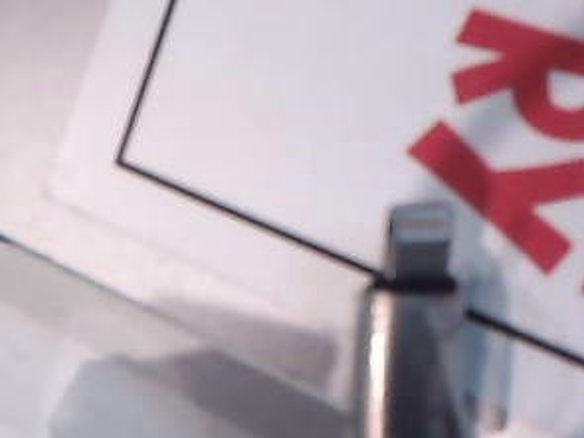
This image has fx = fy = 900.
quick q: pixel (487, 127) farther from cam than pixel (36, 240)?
nope
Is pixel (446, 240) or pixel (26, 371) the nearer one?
pixel (446, 240)
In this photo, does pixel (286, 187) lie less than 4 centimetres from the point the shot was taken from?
nope
